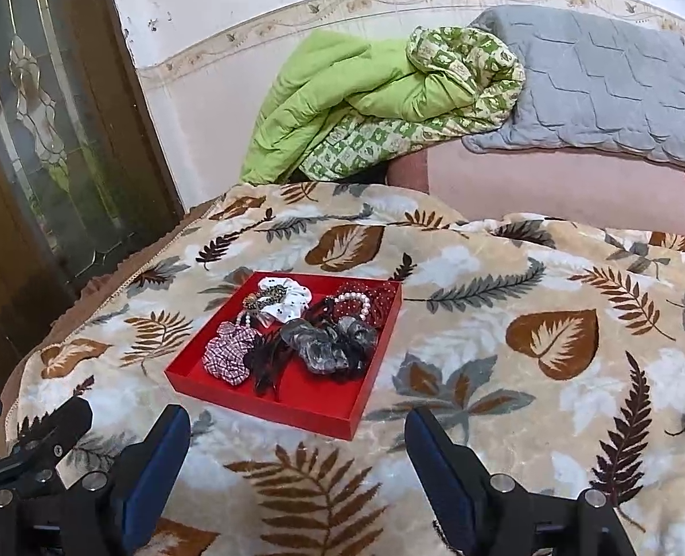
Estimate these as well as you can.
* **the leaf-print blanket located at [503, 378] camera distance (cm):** 35
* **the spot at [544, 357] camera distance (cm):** 37
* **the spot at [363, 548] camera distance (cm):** 21
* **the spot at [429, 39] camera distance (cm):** 58
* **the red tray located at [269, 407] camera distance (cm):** 33
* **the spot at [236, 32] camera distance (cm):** 89
